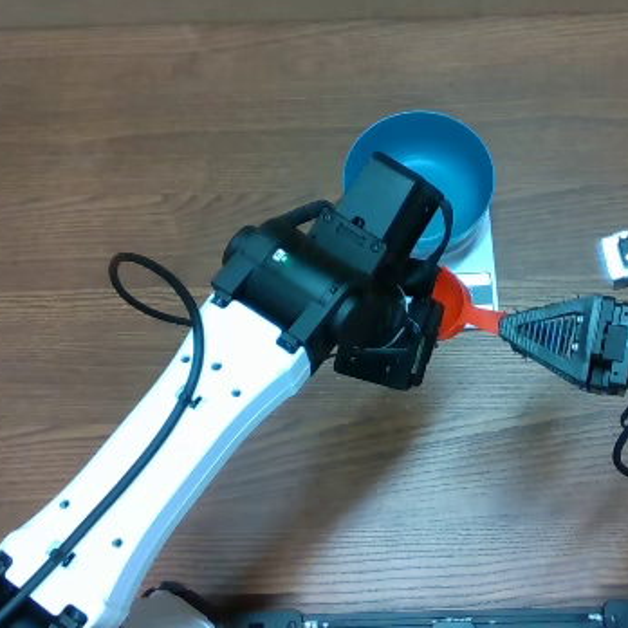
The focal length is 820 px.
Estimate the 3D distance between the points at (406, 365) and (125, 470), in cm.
25.2
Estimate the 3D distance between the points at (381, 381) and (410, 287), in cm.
7.5
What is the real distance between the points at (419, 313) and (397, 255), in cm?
9.0
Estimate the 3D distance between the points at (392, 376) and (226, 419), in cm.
20.9
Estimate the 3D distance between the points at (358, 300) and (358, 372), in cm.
17.4
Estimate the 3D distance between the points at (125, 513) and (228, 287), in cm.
12.9
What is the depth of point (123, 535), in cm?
40.3
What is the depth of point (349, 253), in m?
0.518
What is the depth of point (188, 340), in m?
0.447
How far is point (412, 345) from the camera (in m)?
0.621
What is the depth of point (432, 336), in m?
0.640
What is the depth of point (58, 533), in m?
0.402
